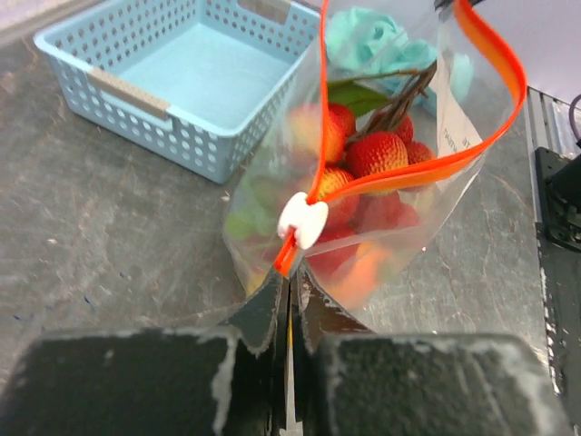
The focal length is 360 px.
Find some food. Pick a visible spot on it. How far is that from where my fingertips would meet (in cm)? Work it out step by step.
Where the fingertips would meet: at (290, 263), depth ~ 14.9 cm
Food: at (378, 153), depth ~ 20.4 cm
Forward = object depth - fingertip depth = 20.4 - 14.9 = 5.5 cm
Right of the fingertips ~ 5.0 cm
Down from the fingertips ~ -5.6 cm
Straight-line distance = sqrt(forward**2 + right**2 + down**2) = sqrt(5.5**2 + 5.0**2 + (-5.6)**2) = 9.3 cm
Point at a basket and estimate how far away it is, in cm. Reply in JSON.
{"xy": [188, 77], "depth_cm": 46.6}
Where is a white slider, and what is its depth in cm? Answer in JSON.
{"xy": [307, 220], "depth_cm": 11.9}
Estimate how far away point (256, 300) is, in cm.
9.7
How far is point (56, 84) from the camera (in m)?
0.41
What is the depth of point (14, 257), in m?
0.29
